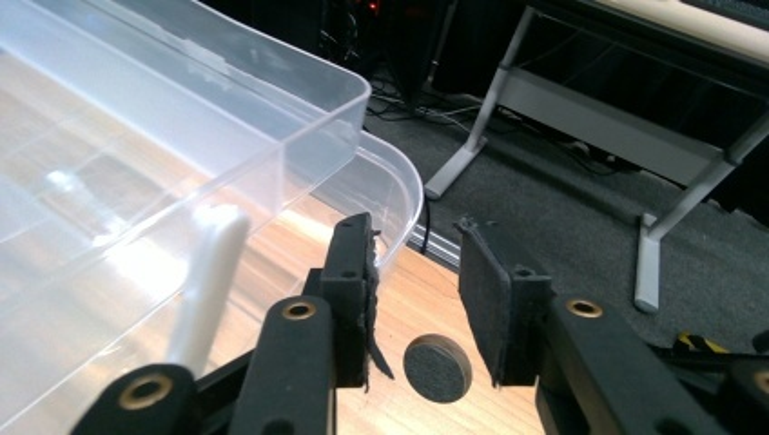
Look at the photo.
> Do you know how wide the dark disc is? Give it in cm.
4.9
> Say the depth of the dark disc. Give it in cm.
27.6
